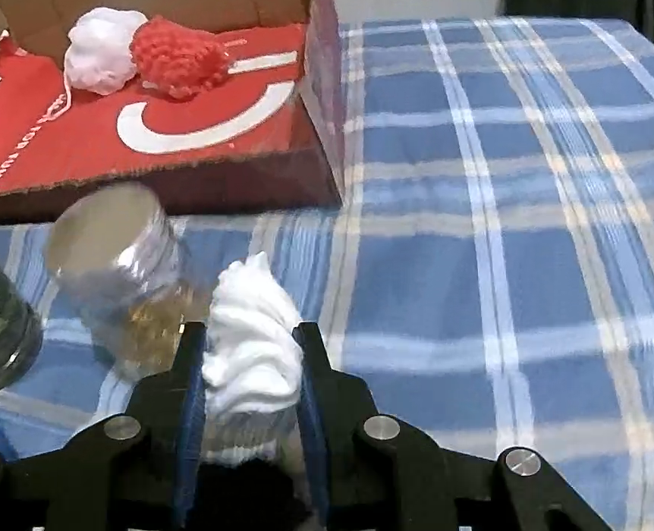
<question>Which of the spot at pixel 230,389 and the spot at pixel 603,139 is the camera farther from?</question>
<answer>the spot at pixel 603,139</answer>
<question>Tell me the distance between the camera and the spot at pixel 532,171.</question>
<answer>0.226 m</answer>
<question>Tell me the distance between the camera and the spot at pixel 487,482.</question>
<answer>0.075 m</answer>
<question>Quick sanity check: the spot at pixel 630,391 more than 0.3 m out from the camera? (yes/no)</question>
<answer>no</answer>
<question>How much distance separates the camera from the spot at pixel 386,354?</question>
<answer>0.172 m</answer>
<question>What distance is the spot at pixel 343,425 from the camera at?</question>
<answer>0.086 m</answer>
